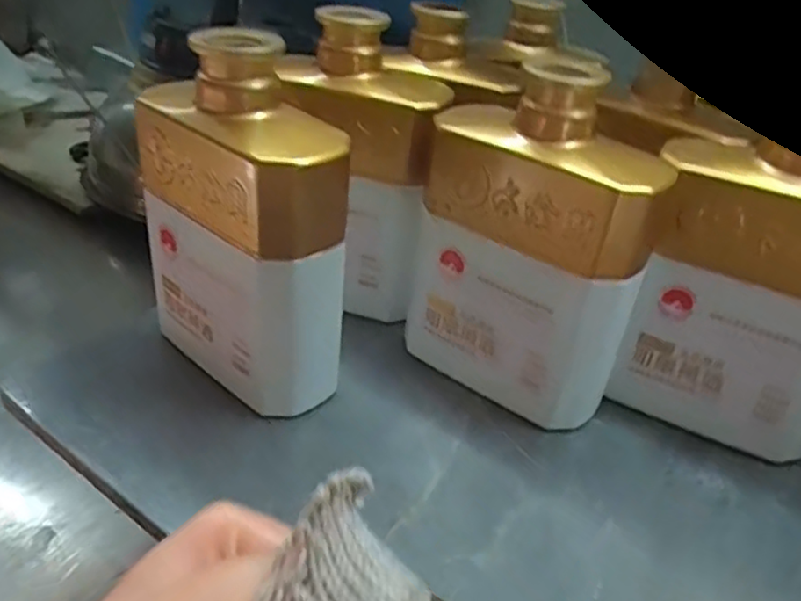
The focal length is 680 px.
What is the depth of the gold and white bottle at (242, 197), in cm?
32.4
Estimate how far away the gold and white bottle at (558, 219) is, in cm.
33.6
